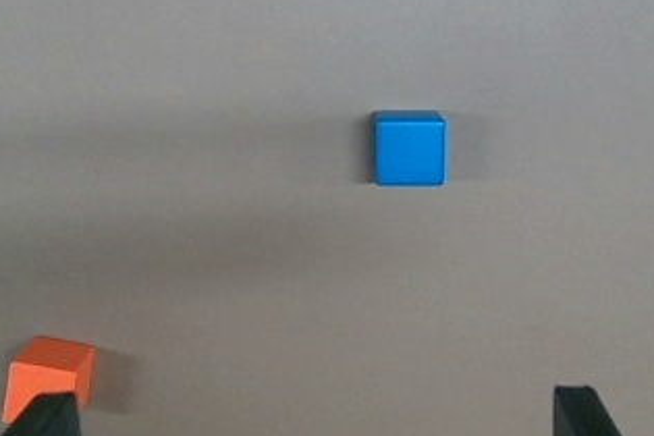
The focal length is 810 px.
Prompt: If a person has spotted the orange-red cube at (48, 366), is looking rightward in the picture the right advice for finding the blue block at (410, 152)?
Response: Yes.

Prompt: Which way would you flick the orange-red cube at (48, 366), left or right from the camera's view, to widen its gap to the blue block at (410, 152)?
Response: Left.

